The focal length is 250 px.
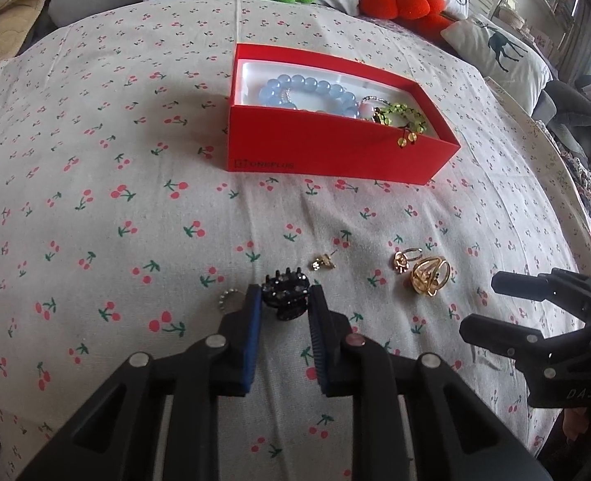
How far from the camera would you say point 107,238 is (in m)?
0.116

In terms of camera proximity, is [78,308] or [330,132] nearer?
[78,308]

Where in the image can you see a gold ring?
[402, 258]

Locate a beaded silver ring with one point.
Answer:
(228, 299)

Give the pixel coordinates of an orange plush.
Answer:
(401,3)

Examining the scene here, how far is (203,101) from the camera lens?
0.607 ft

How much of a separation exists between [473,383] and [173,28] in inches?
19.54

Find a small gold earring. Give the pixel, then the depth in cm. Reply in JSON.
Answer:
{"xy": [322, 262], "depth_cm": 15.0}

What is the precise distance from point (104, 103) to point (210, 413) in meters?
0.260

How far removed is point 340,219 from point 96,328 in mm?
162

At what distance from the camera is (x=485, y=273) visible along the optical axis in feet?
0.574

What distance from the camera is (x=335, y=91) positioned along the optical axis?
0.567 ft

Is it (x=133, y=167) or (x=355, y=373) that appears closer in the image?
(x=355, y=373)

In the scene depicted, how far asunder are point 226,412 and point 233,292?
0.062 metres

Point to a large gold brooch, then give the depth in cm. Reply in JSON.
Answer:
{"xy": [429, 277], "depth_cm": 15.1}

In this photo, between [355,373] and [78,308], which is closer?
[355,373]

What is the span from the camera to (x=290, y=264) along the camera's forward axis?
0.469 feet

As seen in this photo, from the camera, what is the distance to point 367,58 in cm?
30.9

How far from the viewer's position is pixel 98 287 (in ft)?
0.342

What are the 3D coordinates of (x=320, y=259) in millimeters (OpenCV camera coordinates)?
(15, 11, 150)

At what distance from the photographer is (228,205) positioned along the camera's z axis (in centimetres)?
14.9

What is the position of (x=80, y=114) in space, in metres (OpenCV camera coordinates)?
(-0.202, -0.117, 0.151)

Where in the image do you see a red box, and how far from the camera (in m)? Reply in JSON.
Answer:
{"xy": [336, 152], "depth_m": 0.162}
